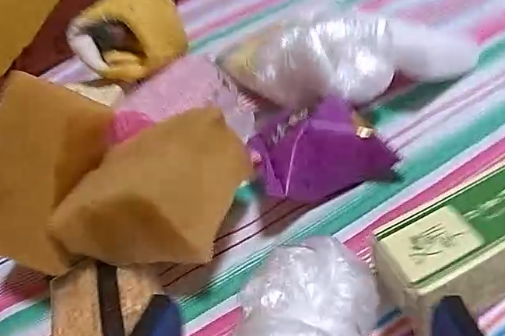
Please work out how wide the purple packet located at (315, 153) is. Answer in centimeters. approximately 5.2 centimeters
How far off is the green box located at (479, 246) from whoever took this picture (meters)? approximately 0.136 meters
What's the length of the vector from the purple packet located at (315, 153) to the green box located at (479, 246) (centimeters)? approximately 8.1 centimeters
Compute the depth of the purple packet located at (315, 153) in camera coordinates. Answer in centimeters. approximately 19.3 centimeters
